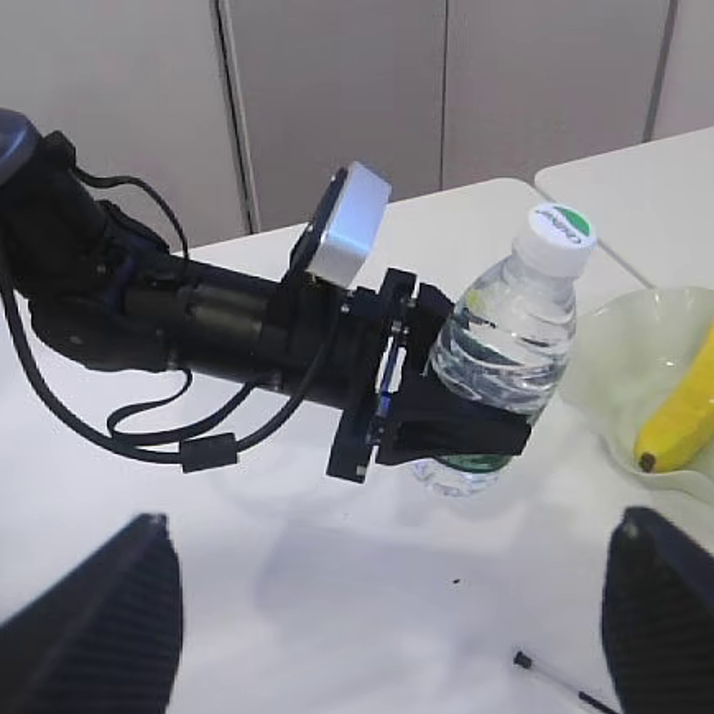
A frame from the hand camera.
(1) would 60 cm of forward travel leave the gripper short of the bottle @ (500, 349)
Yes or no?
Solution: no
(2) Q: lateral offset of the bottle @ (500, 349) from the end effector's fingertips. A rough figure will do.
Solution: 5 cm right
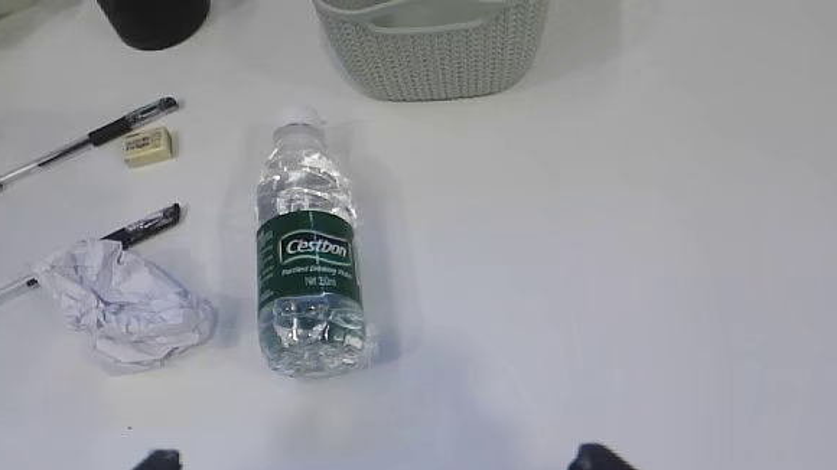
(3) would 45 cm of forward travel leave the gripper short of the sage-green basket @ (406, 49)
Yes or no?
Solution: no
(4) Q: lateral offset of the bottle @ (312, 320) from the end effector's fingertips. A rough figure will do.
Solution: 3 cm left
